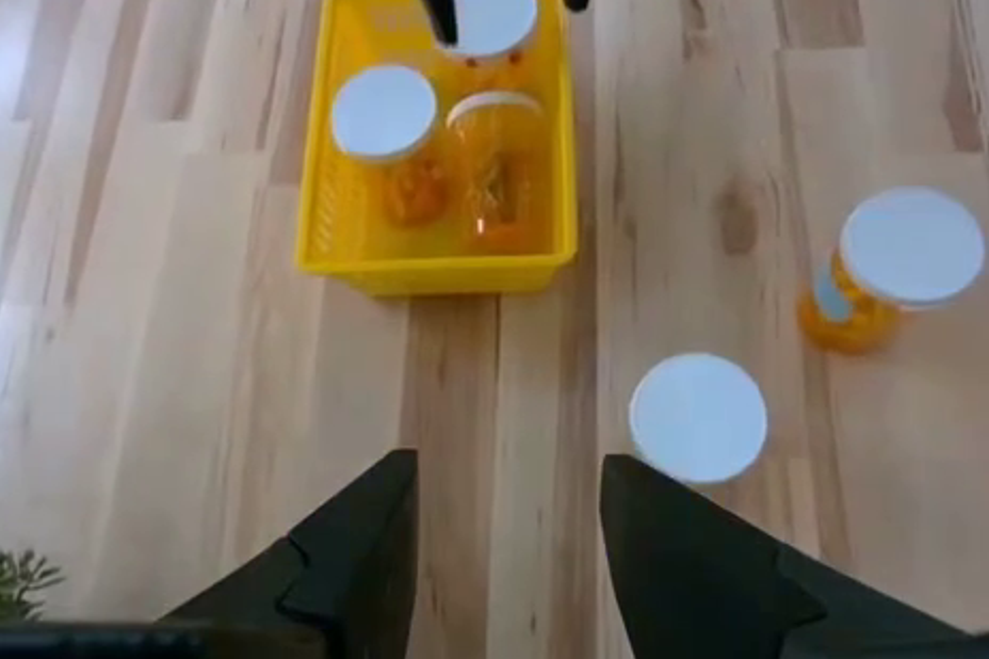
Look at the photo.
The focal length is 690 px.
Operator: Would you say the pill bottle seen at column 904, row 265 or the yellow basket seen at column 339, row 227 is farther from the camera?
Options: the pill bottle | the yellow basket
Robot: the yellow basket
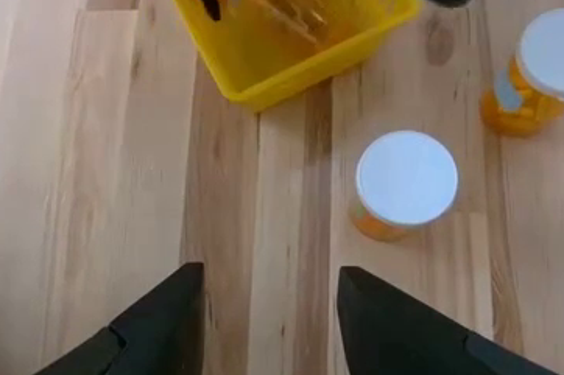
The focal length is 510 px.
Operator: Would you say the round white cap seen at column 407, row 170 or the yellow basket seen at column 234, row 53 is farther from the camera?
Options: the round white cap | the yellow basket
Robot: the yellow basket
